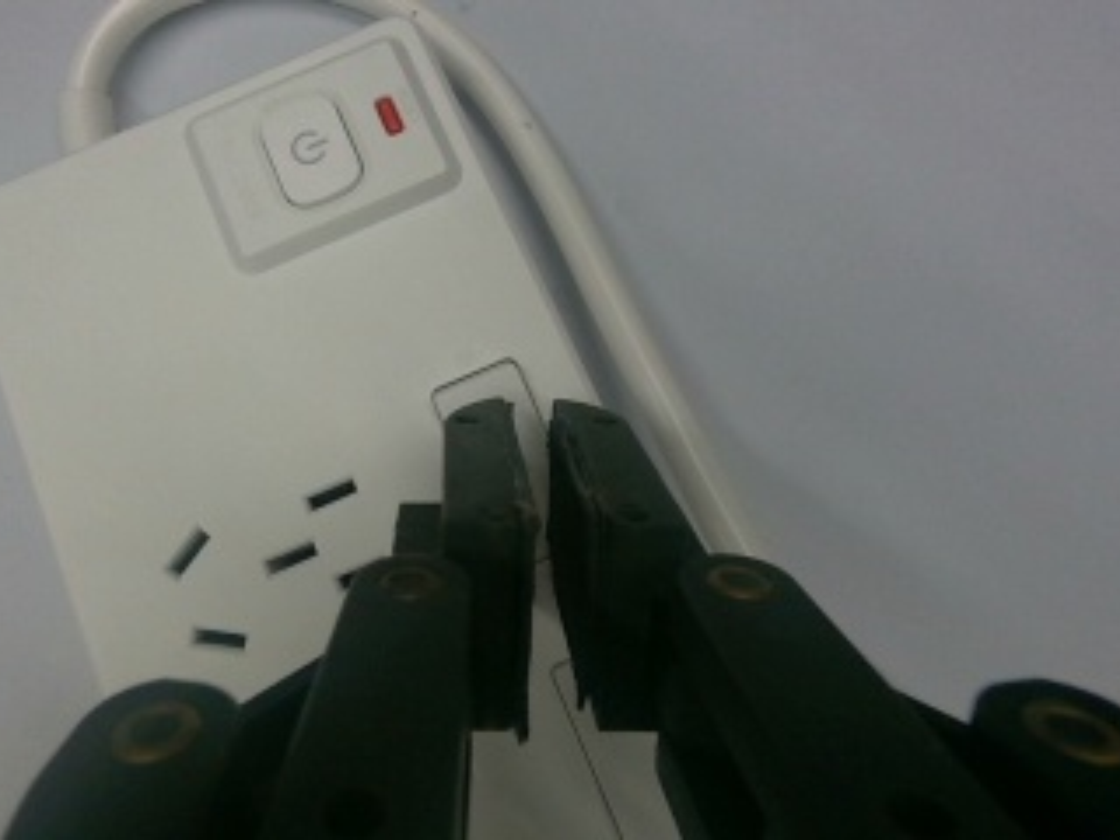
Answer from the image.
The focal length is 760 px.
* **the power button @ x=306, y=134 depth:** 0.120 m
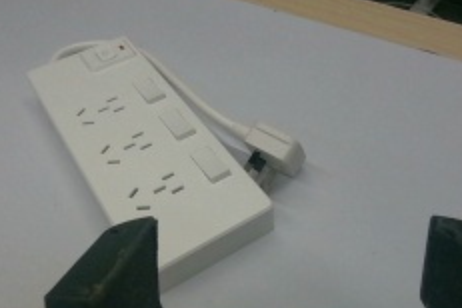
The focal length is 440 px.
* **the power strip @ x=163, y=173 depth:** 0.273 m
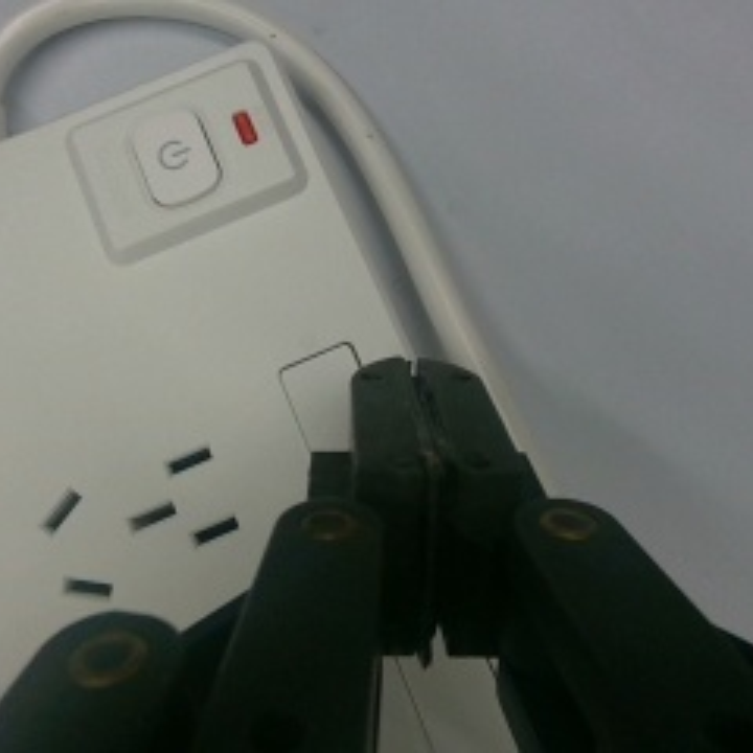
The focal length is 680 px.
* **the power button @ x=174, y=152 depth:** 0.122 m
